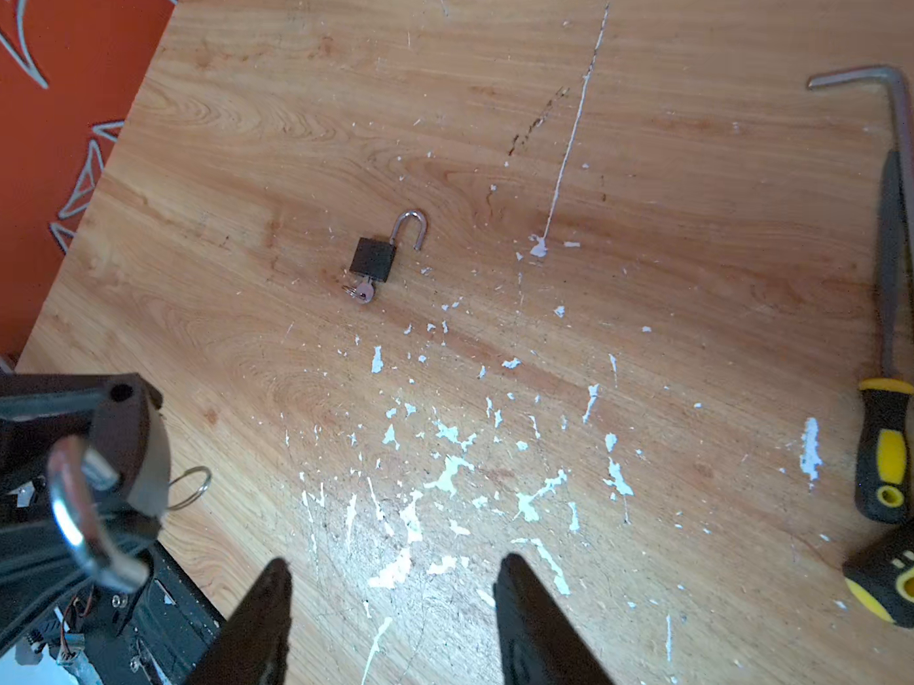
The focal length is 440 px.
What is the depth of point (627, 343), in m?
0.27
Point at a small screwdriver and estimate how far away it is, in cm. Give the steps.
Pixel: (884, 439)
Endpoints: (882, 522), (896, 151)
Size in pixels = √((896 − 882)² + (522 − 151)²) = 371 px
Physical size ≈ 17.6 cm
Depth = focal length × physical size / size in pixels = 440 × 17.6 / 371 = 20.9 cm
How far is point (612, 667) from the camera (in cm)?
23.9
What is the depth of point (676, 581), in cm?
23.4
